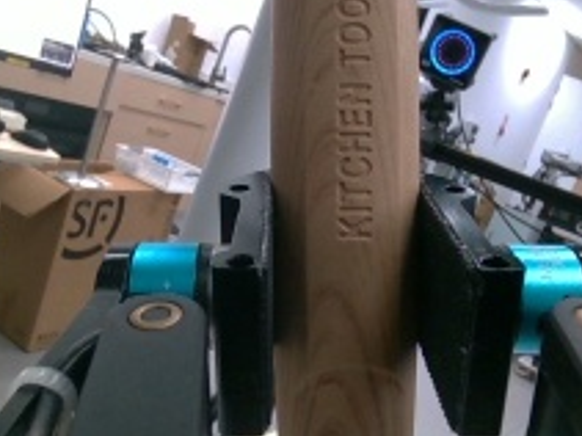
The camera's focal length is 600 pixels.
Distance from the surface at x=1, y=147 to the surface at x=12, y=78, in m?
0.954m

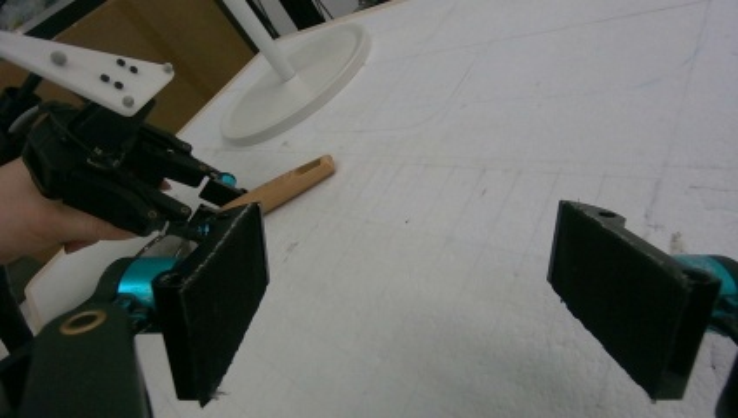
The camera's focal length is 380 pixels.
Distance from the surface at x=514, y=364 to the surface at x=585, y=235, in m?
0.073m

